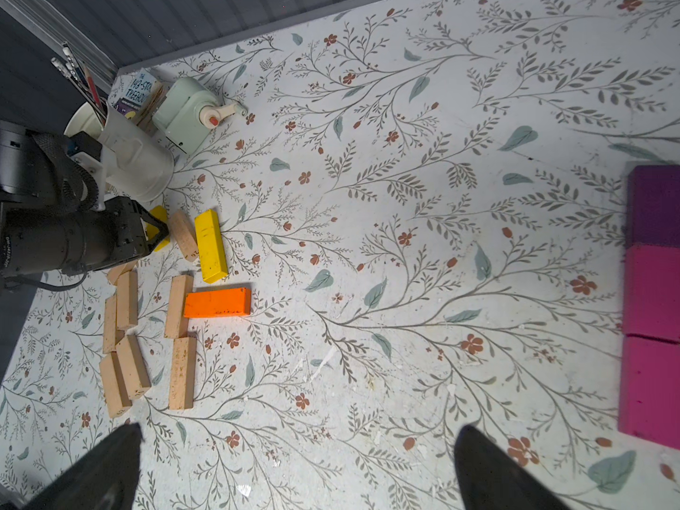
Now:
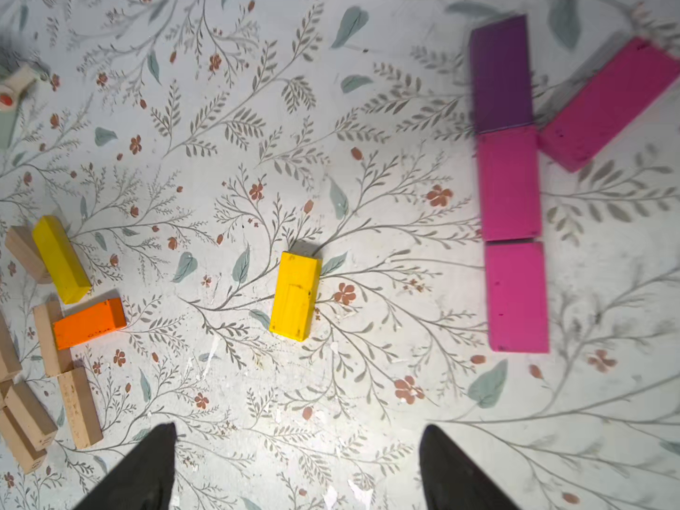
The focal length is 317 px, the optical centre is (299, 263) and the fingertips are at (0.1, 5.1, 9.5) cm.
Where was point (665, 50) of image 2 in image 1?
out of view
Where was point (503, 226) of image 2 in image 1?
[648, 325]
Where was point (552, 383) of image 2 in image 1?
out of view
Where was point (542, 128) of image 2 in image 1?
out of view
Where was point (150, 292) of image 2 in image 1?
[281, 293]
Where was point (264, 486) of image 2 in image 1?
[344, 503]
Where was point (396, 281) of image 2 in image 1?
[527, 346]
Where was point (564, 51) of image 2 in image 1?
out of view
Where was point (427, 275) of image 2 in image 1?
[559, 349]
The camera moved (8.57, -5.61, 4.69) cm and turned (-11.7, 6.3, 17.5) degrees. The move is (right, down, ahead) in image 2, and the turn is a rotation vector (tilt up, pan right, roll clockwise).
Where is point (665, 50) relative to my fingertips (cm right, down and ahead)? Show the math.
Same point in image 1: out of view, so can't triangulate
Depth ≈ 16.1 cm
Right of the camera ≈ 18.7 cm
Down from the camera ≈ -10.1 cm
From the fingertips = (right, down, depth) - fingertips = (18.7, -10.1, 16.1) - (0.1, 5.1, 9.5) = (18.6, -15.2, 6.6) cm
Between the fingers? no
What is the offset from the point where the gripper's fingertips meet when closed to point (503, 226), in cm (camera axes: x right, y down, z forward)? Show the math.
Same point in image 1: (648, 325)
Lens distortion: small
With the camera's turn undone = (648, 325) rotated by (11.7, -6.3, -17.5) degrees = (576, 165)
Parallax in x = 576 - 503 = 73 px
Pixels from centre = 576 - 299 = 277 px
Depth = (focal length × move right - pixels from centre × move ahead) / parallax = (317 × 8.57 - 277 × 4.69) / 73 = (2716.69 - 1299.13) / 73 = 1417.56 / 73 = 19.4 cm
Right of the camera ≈ 12.5 cm
Down from the camera ≈ -2.1 cm
From the fingertips = (right, down, depth) - fingertips = (12.5, -2.1, 19.4) - (0.1, 5.1, 9.5) = (12.4, -7.2, 9.9) cm
Between the fingers? no
